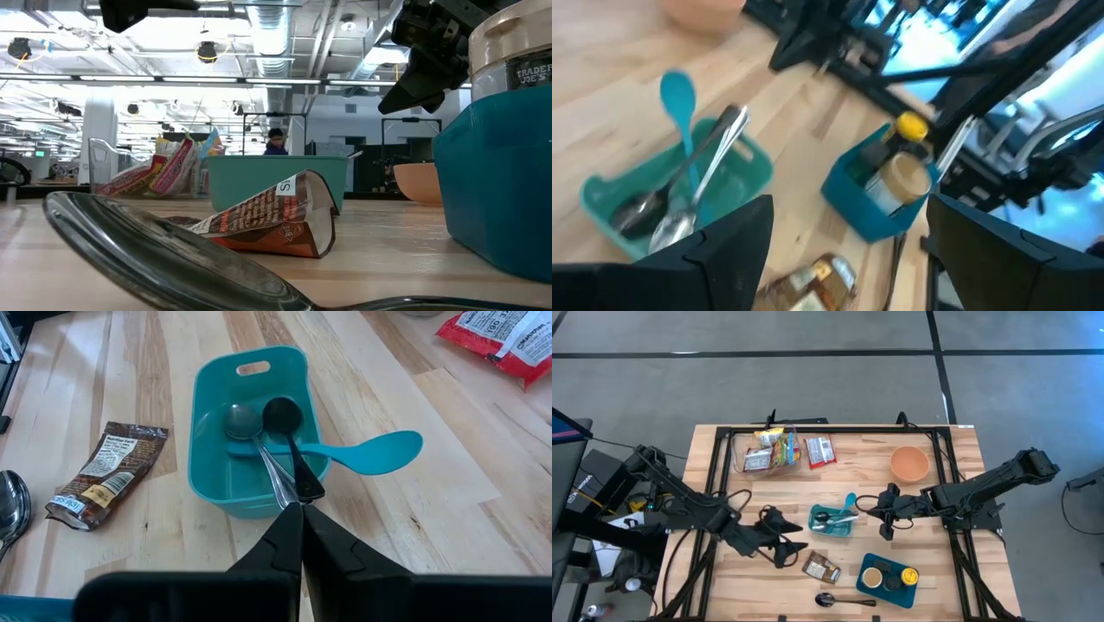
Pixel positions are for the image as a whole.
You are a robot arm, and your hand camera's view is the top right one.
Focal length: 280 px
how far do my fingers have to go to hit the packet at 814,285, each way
2.7 cm left; 17.2 cm down; 13.5 cm forward
